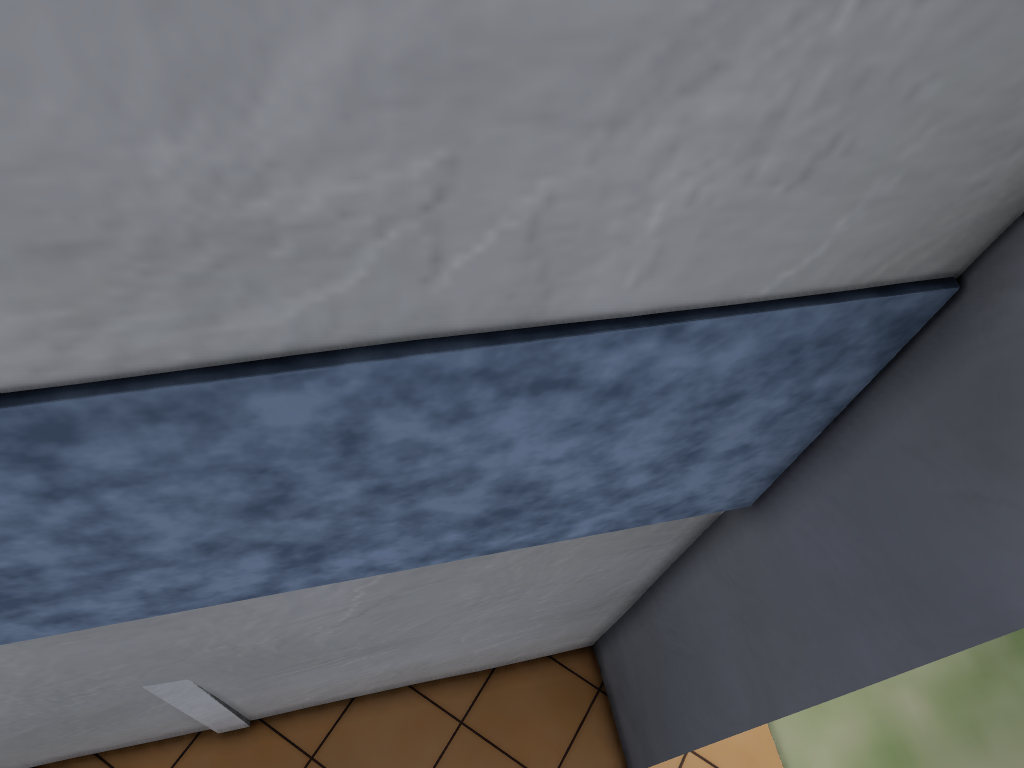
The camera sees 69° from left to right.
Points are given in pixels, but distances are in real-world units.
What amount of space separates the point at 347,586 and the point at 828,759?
47.75 inches

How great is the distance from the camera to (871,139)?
381 mm

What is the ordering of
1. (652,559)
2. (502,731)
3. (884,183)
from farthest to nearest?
(502,731) → (652,559) → (884,183)

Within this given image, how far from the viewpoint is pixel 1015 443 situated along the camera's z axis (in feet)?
1.649

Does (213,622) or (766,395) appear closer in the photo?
(766,395)

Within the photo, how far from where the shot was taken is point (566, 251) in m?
0.407

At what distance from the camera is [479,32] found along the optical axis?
28.1cm

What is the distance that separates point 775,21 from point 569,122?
91 mm

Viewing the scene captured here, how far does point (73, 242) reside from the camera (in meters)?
0.327

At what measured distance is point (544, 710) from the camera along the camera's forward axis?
1522mm

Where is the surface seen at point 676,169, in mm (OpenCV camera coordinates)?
(81, -105, 368)

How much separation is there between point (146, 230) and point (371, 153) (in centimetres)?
10.6

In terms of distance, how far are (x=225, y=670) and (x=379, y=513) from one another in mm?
594

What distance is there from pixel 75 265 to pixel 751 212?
1.109 ft

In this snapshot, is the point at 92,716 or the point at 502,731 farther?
the point at 502,731

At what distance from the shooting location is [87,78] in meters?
0.264

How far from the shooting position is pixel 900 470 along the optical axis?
0.615 m

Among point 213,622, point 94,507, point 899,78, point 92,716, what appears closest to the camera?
point 899,78

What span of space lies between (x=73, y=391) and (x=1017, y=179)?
0.551 m

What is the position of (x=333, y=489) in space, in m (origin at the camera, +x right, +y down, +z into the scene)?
(-0.136, 0.081, 0.572)

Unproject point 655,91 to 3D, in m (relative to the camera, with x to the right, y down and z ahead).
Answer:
(0.062, -0.126, 0.323)

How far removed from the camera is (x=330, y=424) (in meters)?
0.489

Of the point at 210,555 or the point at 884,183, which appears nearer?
the point at 884,183
